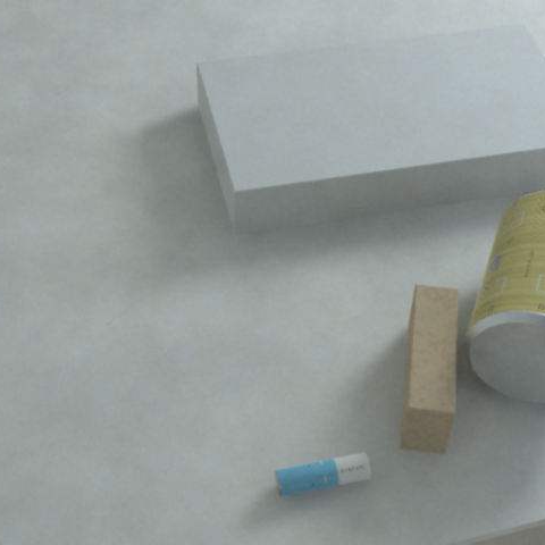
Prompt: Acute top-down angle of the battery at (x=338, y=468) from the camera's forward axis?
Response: 76°

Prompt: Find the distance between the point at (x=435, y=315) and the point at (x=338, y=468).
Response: 10.6 centimetres

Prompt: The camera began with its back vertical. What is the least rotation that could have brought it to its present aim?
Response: 47°

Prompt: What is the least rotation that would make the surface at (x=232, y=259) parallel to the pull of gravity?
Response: 90°

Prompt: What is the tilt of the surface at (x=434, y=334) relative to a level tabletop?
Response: 0°

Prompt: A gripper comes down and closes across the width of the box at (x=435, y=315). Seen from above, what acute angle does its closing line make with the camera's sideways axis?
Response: 7°

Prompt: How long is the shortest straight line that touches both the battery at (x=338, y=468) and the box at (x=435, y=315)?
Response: 2.2 centimetres

